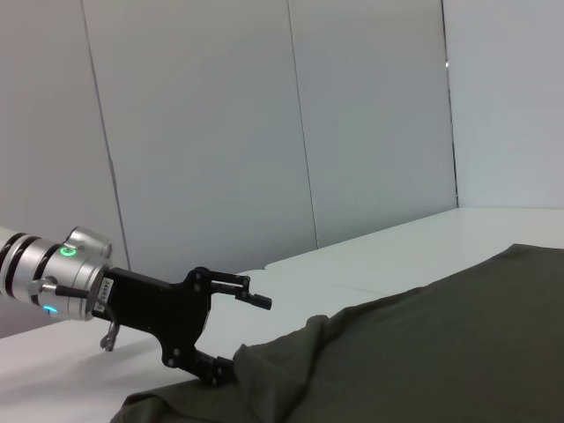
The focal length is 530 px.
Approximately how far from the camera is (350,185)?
119.9 centimetres

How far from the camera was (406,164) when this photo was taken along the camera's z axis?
1262 millimetres

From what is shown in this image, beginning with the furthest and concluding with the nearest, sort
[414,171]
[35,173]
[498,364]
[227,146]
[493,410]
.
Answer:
[414,171]
[227,146]
[35,173]
[498,364]
[493,410]

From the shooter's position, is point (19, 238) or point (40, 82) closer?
point (19, 238)

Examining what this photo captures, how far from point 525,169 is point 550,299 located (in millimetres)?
634

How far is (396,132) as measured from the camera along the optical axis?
4.069 ft

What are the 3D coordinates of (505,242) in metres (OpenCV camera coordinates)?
(0.370, 0.051, 0.912)

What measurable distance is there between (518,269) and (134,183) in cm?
64.7

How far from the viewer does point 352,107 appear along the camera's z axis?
1.185 metres

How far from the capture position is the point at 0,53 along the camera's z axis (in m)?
0.856

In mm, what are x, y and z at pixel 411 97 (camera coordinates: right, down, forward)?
(289, -269, 1250)

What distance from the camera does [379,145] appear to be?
122.4 centimetres

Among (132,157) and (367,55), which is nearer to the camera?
(132,157)

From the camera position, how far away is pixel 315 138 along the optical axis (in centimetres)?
114.9

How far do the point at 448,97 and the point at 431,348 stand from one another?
36.10 inches

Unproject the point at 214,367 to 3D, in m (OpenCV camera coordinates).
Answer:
(-0.068, 0.144, 0.498)

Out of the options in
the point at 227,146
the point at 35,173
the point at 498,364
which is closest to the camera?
the point at 498,364

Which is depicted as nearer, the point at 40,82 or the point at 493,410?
the point at 493,410

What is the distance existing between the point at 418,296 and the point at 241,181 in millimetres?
505

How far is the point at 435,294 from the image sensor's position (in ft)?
2.189

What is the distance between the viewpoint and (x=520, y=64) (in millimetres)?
1130

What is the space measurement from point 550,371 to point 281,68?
0.819 meters

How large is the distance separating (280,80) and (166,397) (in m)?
0.766
